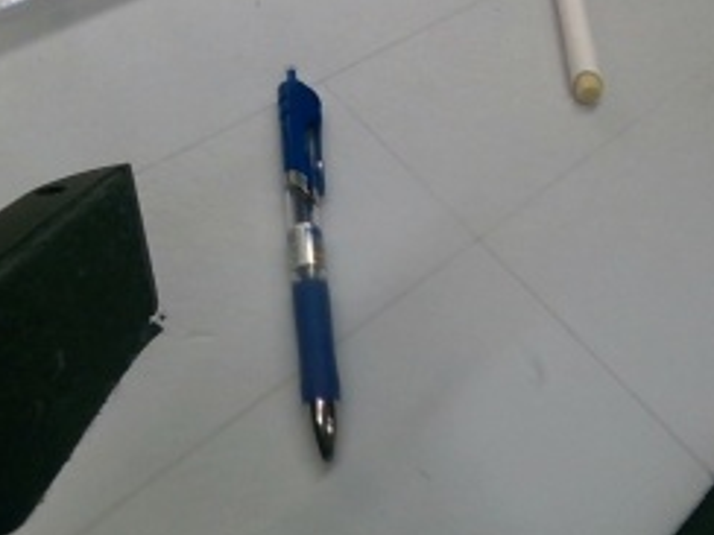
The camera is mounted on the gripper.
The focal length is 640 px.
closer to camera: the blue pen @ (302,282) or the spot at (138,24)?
The blue pen @ (302,282)
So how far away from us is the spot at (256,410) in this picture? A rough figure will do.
19 centimeters
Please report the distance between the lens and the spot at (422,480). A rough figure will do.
18 centimeters
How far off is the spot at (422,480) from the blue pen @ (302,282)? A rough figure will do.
7 centimeters
